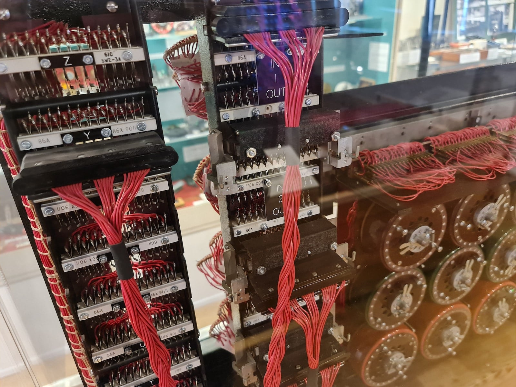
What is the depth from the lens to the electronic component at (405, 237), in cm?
60.4
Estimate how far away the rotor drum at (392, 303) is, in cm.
67.2
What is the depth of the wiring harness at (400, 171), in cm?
58.9
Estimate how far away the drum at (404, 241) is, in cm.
60.4
